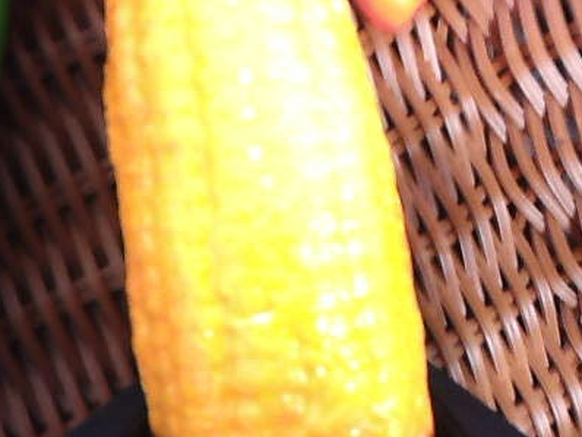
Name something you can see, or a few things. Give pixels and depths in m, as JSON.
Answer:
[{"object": "corn", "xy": [269, 234], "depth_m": 0.080}]

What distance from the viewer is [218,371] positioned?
80 millimetres

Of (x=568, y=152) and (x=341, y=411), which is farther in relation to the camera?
(x=568, y=152)

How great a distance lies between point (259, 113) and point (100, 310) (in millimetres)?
71

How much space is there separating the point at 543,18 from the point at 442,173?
35mm

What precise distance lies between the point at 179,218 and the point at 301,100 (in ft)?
0.070

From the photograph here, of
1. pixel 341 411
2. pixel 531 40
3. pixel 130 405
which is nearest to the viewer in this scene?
pixel 341 411

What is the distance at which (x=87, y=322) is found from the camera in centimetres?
13.4

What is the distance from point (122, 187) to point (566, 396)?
0.344 ft

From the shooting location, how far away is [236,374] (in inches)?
3.15

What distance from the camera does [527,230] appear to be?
0.140 meters

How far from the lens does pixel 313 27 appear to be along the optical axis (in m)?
0.087

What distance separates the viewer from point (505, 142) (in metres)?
0.138

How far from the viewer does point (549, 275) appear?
0.139m

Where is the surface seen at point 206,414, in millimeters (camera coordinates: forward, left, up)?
(81, 10, -24)

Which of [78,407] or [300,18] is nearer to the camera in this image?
[300,18]

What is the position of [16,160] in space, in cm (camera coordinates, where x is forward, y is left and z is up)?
(13.3, 5.5, 1.2)

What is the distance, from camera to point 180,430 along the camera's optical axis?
8.2 centimetres
